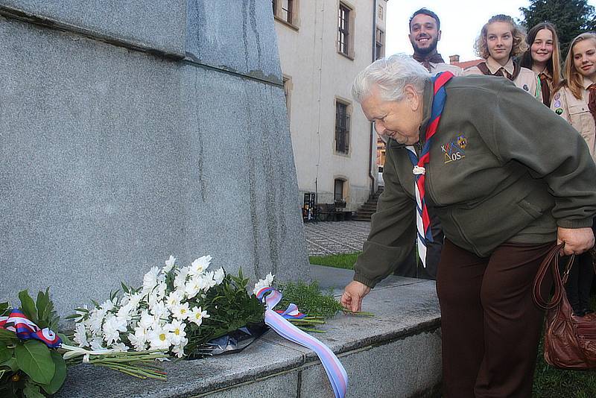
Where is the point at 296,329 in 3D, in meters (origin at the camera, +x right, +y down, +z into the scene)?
(0.00, 0.48, 2.00)

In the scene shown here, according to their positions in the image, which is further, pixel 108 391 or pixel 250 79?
pixel 250 79

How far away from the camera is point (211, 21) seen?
273 centimetres

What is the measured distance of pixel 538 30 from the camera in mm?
3617

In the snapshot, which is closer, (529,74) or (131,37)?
(131,37)

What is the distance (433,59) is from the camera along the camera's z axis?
12.6 ft

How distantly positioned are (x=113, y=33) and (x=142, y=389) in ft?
4.86

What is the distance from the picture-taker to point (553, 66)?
11.8 ft

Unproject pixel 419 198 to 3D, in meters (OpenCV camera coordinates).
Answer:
(0.47, 0.00, 2.11)

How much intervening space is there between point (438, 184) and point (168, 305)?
1.07 metres

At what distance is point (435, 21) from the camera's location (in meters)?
3.77

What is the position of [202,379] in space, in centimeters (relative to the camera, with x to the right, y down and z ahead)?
(-27, 52, 157)

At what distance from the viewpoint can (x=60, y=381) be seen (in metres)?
1.38

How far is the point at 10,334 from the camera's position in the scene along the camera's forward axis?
1.35m

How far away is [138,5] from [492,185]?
5.40ft

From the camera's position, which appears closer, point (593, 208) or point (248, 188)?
point (593, 208)

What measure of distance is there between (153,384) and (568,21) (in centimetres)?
1476

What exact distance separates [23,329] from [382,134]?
142 centimetres

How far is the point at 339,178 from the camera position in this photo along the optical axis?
1797 centimetres

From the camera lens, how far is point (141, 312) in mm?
1845

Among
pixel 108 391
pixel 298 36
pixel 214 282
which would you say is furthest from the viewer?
pixel 298 36

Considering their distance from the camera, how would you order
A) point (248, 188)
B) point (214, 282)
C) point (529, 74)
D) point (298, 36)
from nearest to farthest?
point (214, 282), point (248, 188), point (529, 74), point (298, 36)

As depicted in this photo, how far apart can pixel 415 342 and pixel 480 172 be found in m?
0.89
